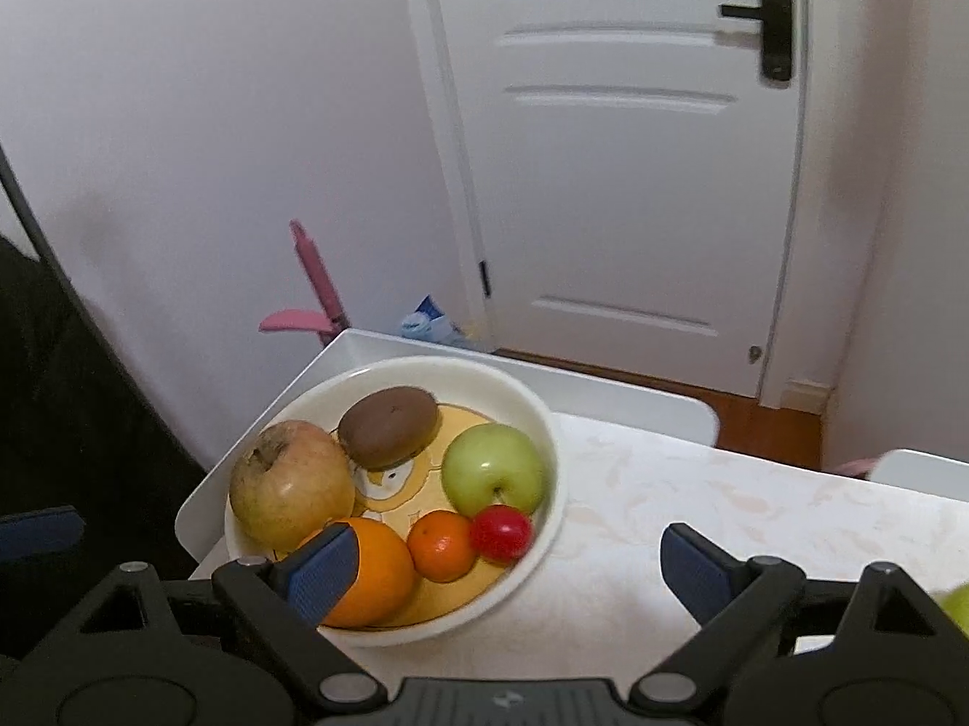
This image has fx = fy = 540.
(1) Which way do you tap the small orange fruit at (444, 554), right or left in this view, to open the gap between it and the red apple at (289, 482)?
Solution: right
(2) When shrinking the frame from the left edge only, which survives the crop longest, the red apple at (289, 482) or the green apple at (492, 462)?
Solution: the green apple
